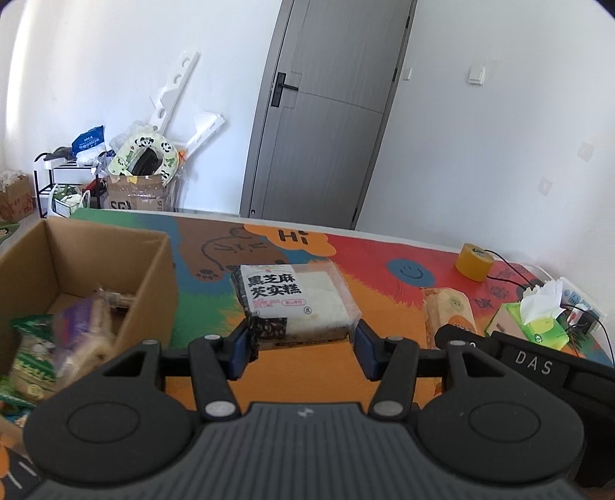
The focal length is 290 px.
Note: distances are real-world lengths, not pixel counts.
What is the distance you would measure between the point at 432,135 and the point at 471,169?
373 millimetres

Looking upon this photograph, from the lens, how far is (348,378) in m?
0.27

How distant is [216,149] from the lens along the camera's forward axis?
1.69 m

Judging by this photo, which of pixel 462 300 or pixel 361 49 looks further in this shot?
pixel 361 49

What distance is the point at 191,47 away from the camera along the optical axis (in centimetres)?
129.7

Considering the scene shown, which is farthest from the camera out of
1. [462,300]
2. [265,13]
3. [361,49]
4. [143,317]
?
[361,49]

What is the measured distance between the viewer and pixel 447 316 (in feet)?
0.65

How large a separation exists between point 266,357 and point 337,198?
185.5 centimetres

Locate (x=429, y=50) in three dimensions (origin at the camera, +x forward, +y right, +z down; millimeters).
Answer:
(1223, 727, -1209)

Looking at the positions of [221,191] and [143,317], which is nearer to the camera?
[143,317]

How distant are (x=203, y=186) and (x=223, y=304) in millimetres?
1681

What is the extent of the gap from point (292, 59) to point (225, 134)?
64.4cm

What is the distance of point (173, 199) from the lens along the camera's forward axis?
166.1 centimetres

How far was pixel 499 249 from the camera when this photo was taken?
0.86 metres

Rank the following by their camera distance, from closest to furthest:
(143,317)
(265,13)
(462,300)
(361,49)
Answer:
(143,317) → (462,300) → (265,13) → (361,49)

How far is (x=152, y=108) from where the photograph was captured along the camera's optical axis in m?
1.45

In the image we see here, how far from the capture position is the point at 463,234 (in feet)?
3.46

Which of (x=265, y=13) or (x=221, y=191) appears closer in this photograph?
(x=265, y=13)

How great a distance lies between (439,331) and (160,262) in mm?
216

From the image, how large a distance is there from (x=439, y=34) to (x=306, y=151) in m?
1.17

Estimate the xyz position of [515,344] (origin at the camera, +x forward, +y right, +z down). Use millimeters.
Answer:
(106, 101, 42)

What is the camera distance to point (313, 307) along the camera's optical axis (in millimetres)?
134

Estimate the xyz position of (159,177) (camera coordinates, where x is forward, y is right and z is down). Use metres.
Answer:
(1.414, -0.818, -0.452)
